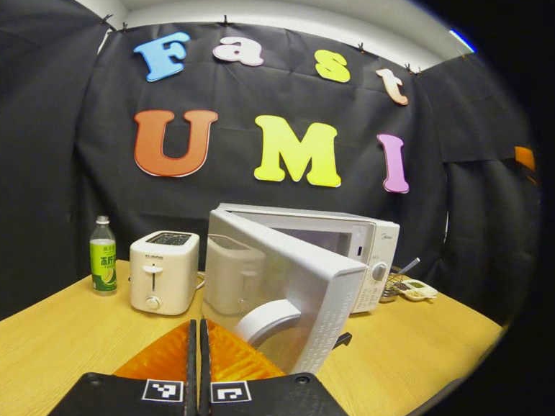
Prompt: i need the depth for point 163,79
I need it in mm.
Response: 707

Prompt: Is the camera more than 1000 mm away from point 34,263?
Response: no

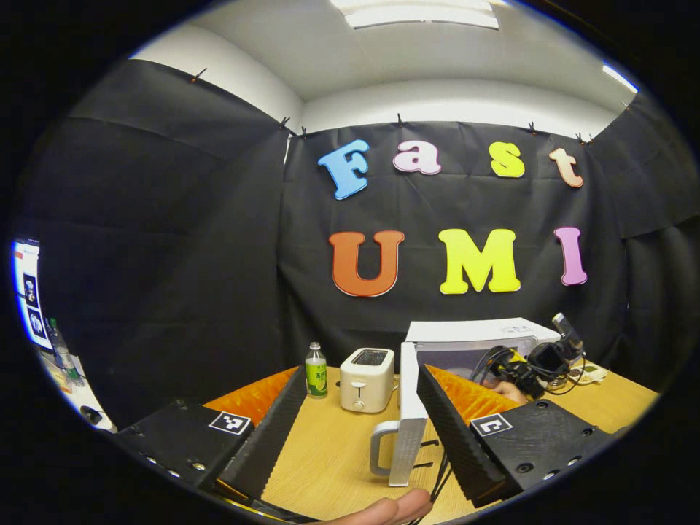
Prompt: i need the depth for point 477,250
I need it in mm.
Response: 810

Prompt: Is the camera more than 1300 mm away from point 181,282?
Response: no

